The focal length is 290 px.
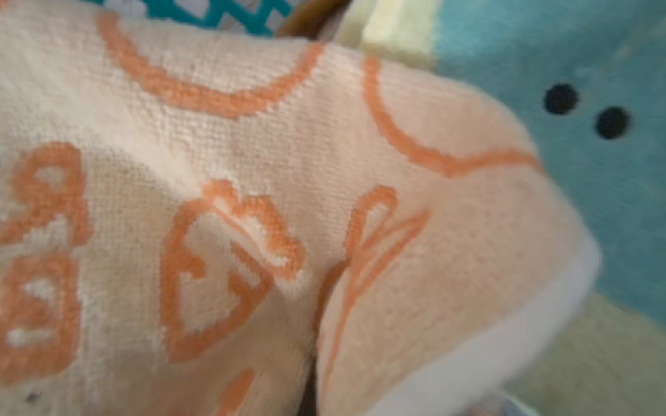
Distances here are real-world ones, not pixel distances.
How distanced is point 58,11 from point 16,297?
5.9cm

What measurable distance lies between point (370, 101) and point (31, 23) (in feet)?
0.242

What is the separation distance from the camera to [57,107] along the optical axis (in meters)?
0.065

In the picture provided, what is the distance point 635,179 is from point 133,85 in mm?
129

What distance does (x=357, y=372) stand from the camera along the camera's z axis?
63 millimetres

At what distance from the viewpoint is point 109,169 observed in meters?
0.072

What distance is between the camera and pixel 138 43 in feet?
0.207

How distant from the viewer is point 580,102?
0.077 m

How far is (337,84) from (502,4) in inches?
1.79

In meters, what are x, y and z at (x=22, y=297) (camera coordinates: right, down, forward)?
(-0.068, 0.018, 0.067)

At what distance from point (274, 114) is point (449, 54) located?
47 millimetres

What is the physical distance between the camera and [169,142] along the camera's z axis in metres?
0.069

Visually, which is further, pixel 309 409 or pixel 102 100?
pixel 309 409

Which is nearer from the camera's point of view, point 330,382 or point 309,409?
point 330,382

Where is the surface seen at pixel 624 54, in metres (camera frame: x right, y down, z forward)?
(0.077, -0.038, 0.073)

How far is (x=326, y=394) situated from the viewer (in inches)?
2.78

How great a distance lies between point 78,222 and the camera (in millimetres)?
71

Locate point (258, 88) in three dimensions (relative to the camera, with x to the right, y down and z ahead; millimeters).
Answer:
(-17, -26, 67)

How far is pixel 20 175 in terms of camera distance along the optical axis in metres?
0.066

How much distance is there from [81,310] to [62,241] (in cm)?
1.6
